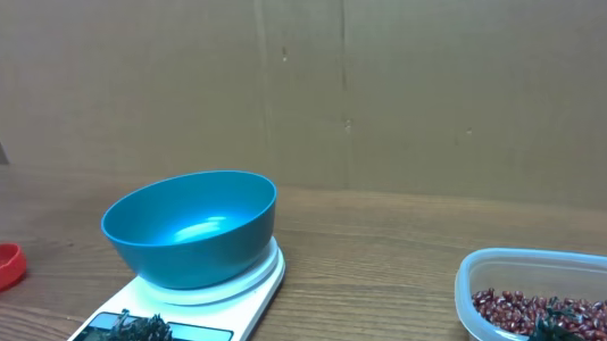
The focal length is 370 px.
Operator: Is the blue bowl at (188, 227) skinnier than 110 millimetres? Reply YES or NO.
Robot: NO
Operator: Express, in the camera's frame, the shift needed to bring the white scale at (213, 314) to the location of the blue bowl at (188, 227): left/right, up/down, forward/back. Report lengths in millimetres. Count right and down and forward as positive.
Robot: (-68, -73, 102)
